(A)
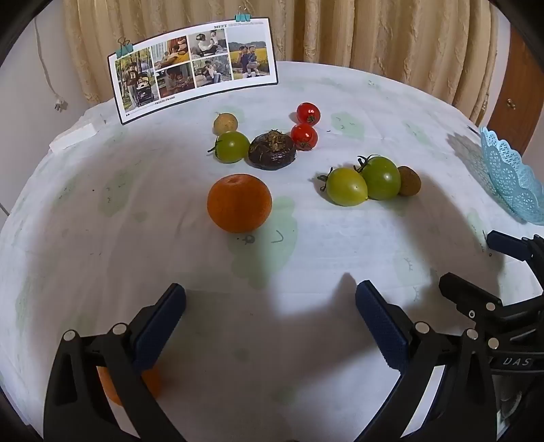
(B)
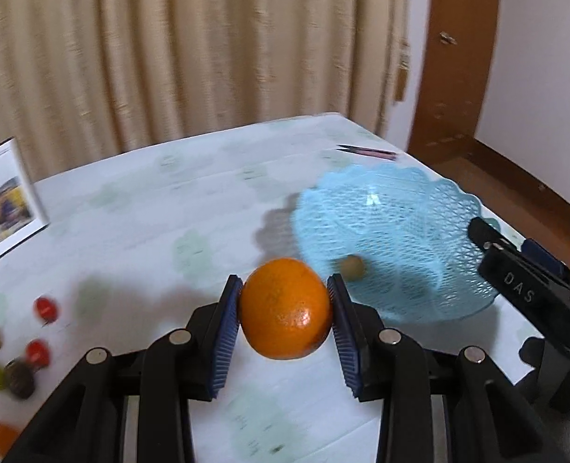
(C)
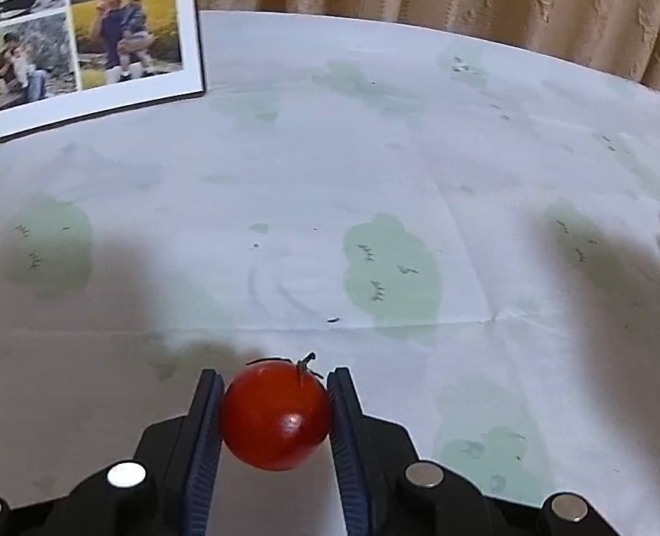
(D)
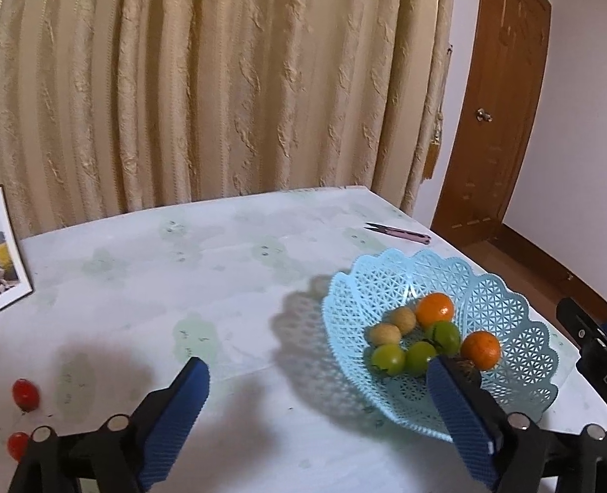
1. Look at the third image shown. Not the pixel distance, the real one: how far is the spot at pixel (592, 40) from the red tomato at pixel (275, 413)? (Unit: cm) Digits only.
107.4
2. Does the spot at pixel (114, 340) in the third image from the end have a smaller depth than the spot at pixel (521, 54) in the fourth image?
Yep.
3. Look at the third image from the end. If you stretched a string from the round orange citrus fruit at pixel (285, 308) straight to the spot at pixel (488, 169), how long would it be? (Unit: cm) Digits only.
264.3
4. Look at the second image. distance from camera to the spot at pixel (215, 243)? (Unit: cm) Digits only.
30.7
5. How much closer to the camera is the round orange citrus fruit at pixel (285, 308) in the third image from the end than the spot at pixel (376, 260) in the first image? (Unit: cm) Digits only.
2.3
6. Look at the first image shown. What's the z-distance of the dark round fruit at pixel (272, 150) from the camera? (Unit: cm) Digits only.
15.9
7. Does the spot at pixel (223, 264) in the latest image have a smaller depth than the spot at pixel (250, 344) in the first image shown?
Nope.
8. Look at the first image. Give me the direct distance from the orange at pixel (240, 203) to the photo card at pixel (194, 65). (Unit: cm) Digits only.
31.6
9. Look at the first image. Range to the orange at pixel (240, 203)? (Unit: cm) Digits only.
11.4
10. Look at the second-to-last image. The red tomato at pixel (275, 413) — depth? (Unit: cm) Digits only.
10.3
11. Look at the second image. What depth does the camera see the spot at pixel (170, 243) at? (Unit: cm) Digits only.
30.5
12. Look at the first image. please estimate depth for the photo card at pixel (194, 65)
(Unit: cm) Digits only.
26.0
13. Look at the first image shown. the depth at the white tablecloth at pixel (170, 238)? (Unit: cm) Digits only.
13.5
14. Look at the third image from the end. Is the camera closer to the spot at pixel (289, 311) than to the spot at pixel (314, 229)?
Yep.
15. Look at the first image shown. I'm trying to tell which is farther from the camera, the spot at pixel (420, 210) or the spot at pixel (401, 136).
spot at pixel (401, 136)
